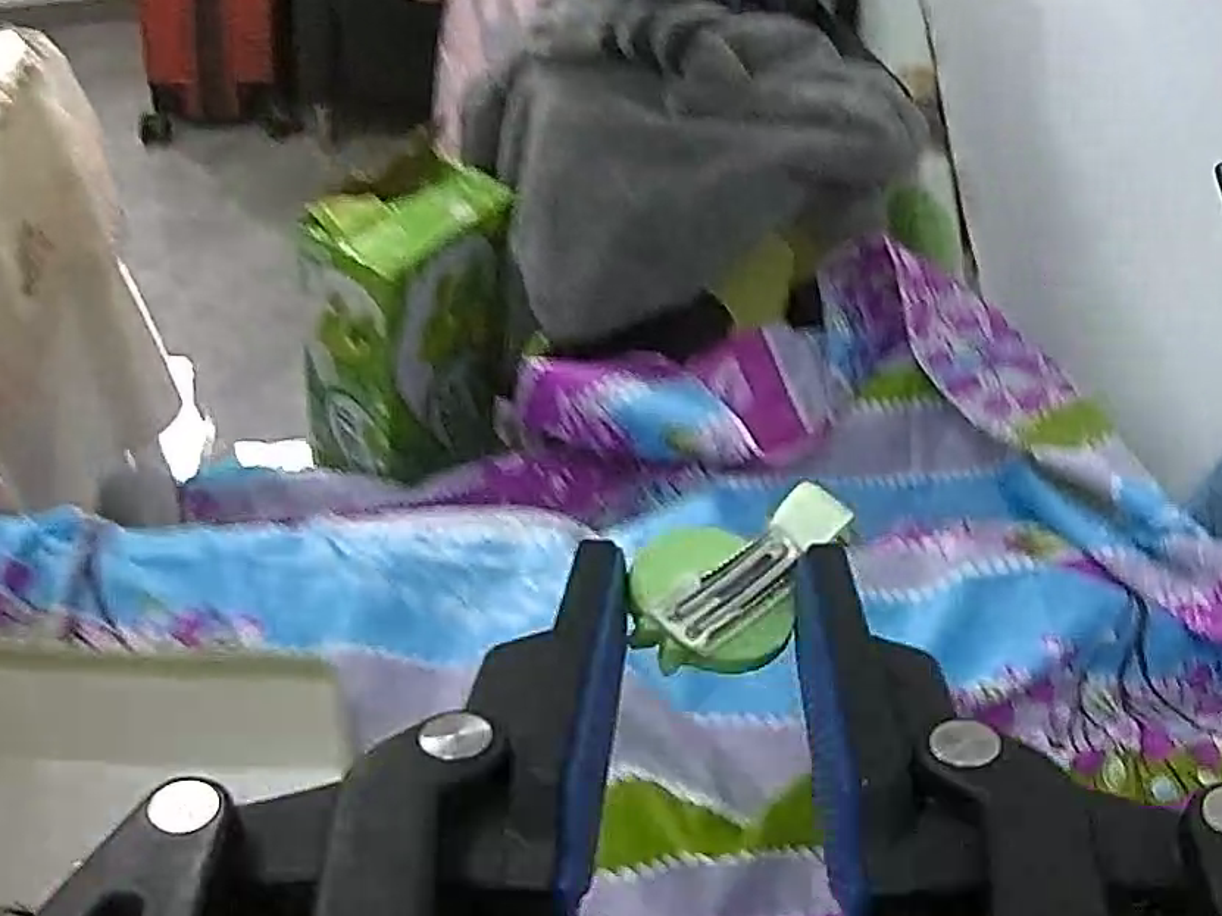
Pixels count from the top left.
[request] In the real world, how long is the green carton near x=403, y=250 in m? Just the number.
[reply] 0.318
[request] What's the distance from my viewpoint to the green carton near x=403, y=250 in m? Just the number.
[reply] 0.732
